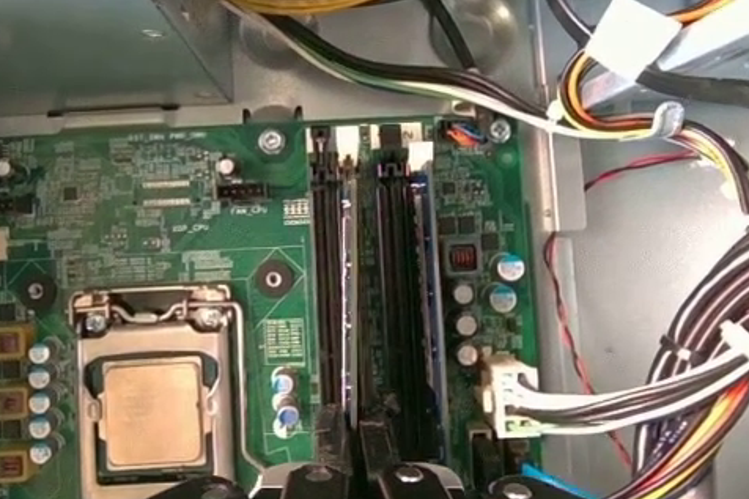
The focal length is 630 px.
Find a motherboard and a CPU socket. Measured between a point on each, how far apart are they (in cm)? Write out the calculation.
Motherboard: pixel (186, 189), depth: about 19.9 cm
CPU socket: pixel (150, 402), depth: about 18.8 cm
Difference across the image: about 6.5 cm
Depth difference = 19.9 - 18.8 = 1.1 cm
Total distance = sqrt(difference across the image^2 + depth difference^2) = sqrt(6.5^2 + 1.1^2) = 6.6 cm
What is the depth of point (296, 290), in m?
0.196
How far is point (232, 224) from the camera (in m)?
0.198
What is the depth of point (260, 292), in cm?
19.5
